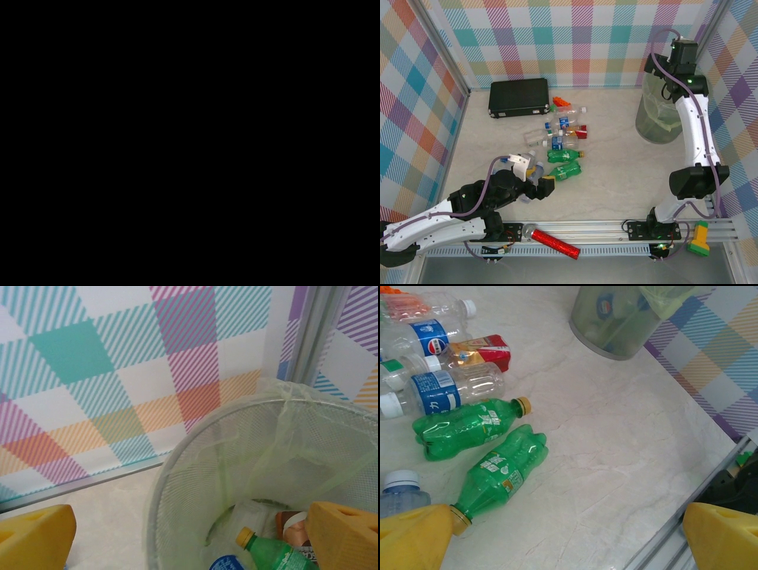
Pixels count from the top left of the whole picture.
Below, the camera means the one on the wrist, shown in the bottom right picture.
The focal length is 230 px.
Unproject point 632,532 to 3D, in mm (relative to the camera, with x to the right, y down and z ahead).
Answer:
(103, 160, 357)

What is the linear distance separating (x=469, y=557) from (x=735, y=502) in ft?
1.386

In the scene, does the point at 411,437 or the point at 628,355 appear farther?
the point at 628,355

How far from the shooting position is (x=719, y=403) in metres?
0.686

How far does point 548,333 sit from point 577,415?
246 millimetres

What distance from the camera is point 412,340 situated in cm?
34.3

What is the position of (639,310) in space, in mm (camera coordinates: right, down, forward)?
(158, -253, 490)

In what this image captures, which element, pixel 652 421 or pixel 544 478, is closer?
pixel 544 478

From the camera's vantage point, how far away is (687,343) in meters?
0.700

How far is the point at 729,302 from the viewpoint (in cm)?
59.5

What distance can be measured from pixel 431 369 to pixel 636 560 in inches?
16.12

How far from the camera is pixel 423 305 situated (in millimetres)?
394

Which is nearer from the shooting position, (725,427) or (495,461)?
(495,461)

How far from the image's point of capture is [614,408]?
1.652 feet

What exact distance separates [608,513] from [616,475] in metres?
0.070

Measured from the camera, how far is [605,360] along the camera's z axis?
59.2 centimetres

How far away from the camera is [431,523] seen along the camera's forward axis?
79 mm
